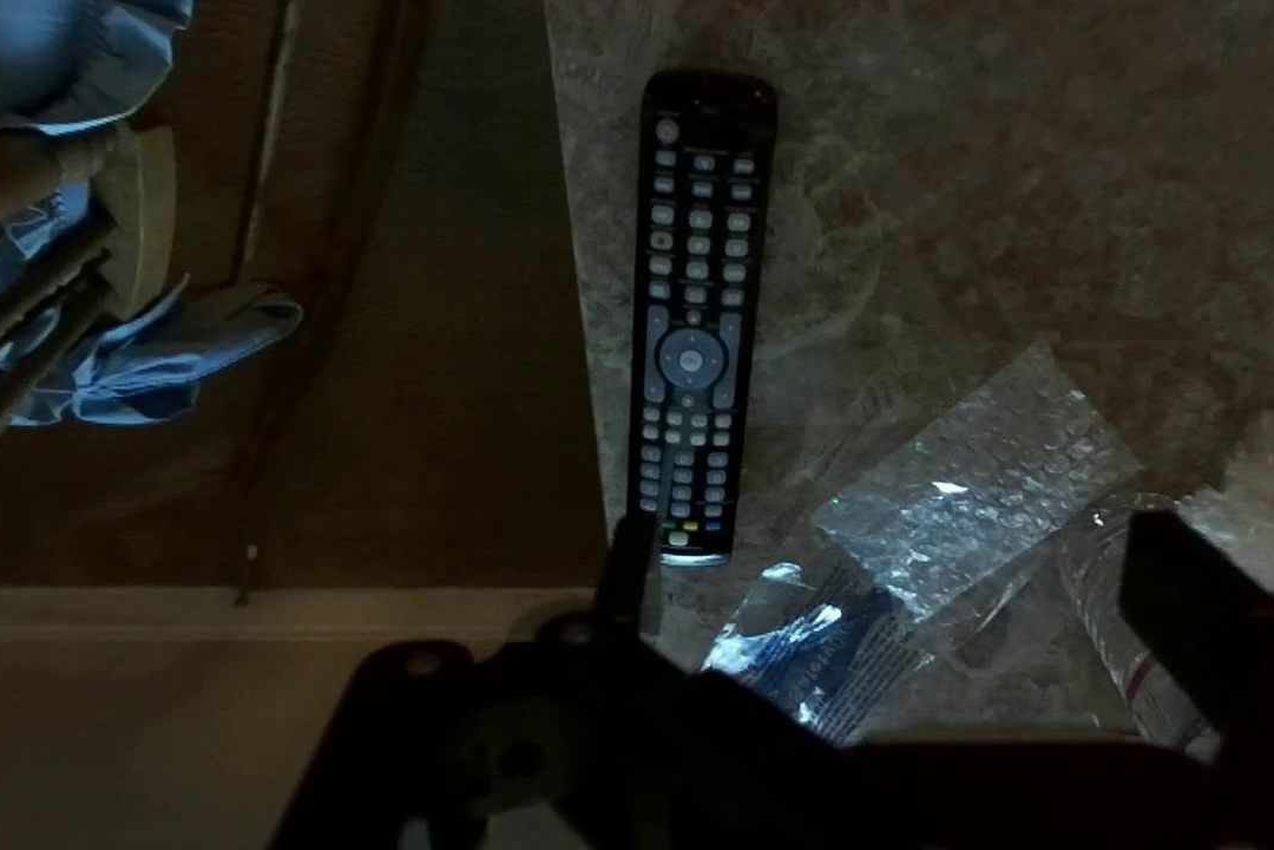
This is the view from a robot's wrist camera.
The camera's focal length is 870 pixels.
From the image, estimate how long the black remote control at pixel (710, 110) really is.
Approximately 0.204 metres.
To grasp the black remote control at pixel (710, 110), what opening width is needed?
Approximately 0.046 metres.
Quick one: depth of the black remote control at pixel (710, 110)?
Approximately 0.304 metres.
